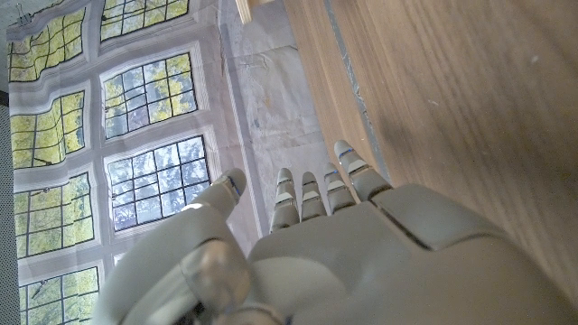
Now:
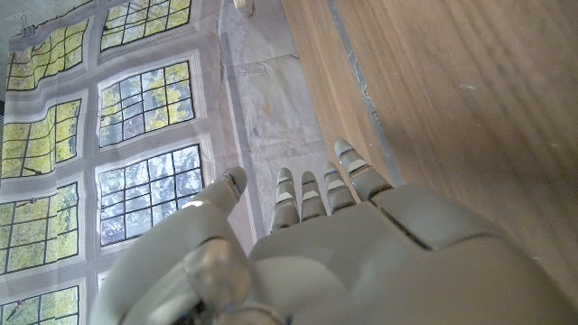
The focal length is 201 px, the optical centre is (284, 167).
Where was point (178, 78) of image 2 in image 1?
[179, 69]
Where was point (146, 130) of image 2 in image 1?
[151, 122]
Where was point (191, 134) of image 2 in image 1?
[195, 126]
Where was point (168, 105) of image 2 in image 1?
[171, 97]
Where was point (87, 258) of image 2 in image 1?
[102, 242]
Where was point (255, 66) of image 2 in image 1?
[254, 58]
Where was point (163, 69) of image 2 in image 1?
[164, 60]
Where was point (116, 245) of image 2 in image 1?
[129, 230]
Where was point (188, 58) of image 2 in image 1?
[188, 49]
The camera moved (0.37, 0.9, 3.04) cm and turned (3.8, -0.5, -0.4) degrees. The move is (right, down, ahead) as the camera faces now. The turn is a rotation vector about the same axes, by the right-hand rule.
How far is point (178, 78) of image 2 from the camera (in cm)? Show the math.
In image 1: (179, 69)
Lens distortion: small, but non-square pixels can throw off triangulation
Depth ~ 53.2 cm
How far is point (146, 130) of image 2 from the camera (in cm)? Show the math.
In image 1: (151, 122)
Lens distortion: small
With the camera's turn undone = (151, 122) rotated by (-3.8, 0.5, 0.4) degrees = (155, 135)
Parallax in x = 155 - 146 = 9 px, too small to triangulate
Depth ~ 50.9 cm
